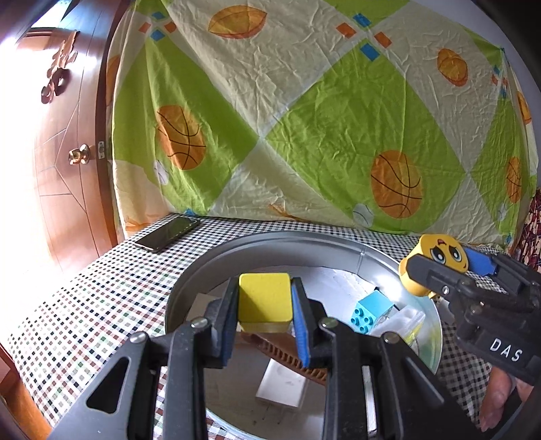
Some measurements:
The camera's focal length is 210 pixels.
the spot at (145, 249) depth from viewpoint (metres) = 0.355
viewer distance to the round metal tin seen at (216, 257) (metres) = 0.248
the checkered tablecloth seen at (101, 288)-the yellow block seen at (264, 298) closer to camera = yellow block
viewer distance to the round metal tray seen at (369, 250) (metres) = 0.260
viewer distance to the spot at (313, 258) (metres) = 0.306
estimated depth of the spot at (267, 144) (metres) = 0.423
